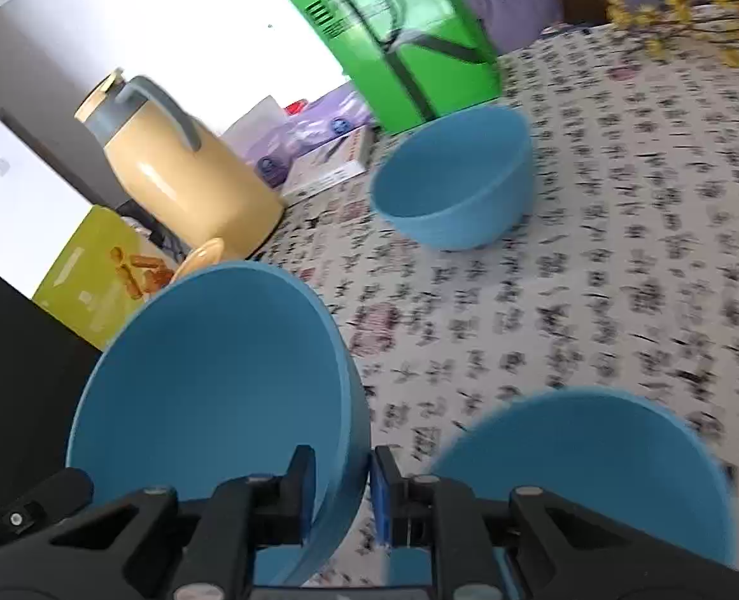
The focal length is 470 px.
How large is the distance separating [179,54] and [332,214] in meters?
2.869

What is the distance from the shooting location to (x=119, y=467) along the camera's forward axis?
177 mm

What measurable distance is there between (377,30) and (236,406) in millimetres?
488

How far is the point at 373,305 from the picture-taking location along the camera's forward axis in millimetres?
416

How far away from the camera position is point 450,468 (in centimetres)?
19.3

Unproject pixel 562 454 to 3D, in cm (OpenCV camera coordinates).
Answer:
(9.0, 6.9, 19.9)

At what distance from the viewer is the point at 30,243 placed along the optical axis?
2134mm

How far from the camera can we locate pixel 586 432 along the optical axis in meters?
0.190

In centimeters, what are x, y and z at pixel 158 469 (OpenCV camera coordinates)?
(-9.4, 7.4, 18.6)

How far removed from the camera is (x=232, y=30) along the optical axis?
98.49 inches

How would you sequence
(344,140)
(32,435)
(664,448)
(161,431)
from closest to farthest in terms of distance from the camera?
1. (664,448)
2. (161,431)
3. (32,435)
4. (344,140)

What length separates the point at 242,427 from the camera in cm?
20.1

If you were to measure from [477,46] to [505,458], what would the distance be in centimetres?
48.6

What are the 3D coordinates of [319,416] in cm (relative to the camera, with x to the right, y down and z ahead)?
(-2.0, 4.6, 18.2)

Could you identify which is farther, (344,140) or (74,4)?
(74,4)

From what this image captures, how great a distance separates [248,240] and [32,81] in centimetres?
388.8

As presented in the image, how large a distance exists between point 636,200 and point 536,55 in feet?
1.134

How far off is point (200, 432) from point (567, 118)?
0.442 m

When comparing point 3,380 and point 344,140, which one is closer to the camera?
point 3,380

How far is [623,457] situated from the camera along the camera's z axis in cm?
18.2

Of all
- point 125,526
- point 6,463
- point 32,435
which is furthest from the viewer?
point 32,435

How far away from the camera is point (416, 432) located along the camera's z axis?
309 millimetres

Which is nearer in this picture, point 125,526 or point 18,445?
point 125,526
